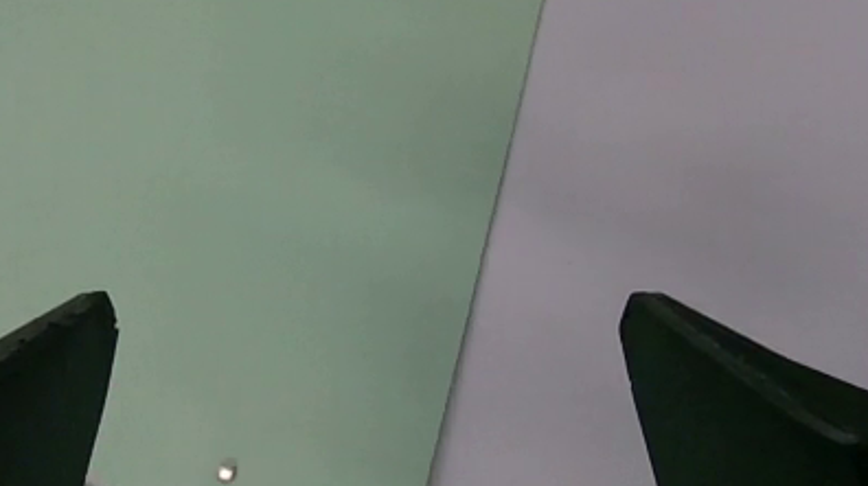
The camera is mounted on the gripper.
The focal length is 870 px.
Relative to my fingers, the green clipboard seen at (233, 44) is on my left.
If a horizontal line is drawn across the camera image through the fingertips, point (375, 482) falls below it.
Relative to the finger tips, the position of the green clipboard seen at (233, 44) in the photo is higher.
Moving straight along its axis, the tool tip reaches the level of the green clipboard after 7.0 in.
